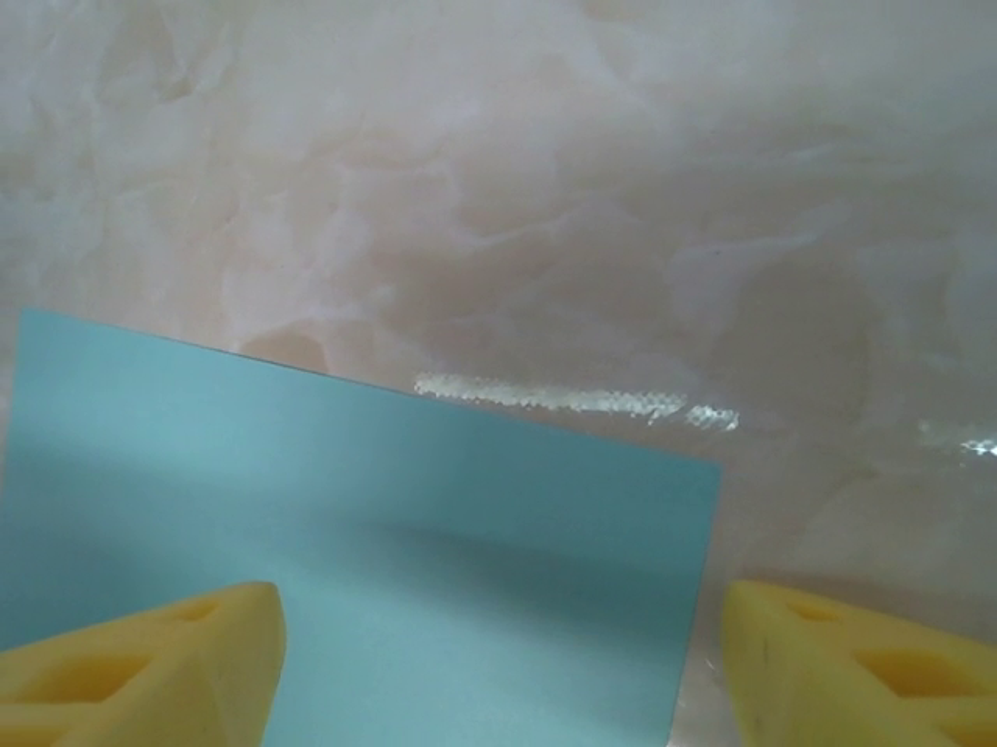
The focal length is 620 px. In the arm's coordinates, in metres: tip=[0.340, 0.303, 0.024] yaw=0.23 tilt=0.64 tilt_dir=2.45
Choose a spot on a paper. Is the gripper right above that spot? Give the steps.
Paper: at (486, 575)
Spot straight below the gripper: (539, 584)
Error right in the image: about -0.010 m
Error up in the image: about 0.000 m
Image right, in the arm's axes = (cos(yaw), sin(yaw)) = (cos(0.23), sin(0.23)) = (0.974, 0.228)
Image up, in the arm's axes = (-sin(yaw), cos(yaw)) = (-0.228, 0.974)
Move = error right * image right + error up * image up = -0.010 * (0.974, 0.228) + 0.000 * (-0.228, 0.974) = (-0.010, -0.002) m
Target = tip + move = (0.340, 0.303) + (-0.010, -0.002) = (0.330, 0.301) m
Distance to move = sqrt((-0.010)^2 + (-0.002)^2) = 0.010 m
Lined up (within 0.02 m)? 0.010 < 0.02, so yes
